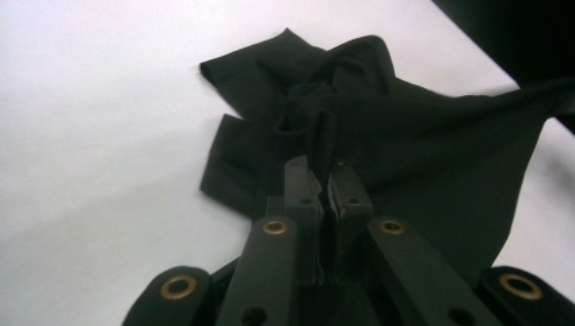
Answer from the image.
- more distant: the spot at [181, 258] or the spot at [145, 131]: the spot at [145, 131]
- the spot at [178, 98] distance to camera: 18 cm
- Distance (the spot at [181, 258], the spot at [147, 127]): 7 cm
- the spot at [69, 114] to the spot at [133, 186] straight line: 5 cm
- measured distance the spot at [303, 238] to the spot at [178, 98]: 13 cm
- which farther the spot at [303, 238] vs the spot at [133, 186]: the spot at [133, 186]
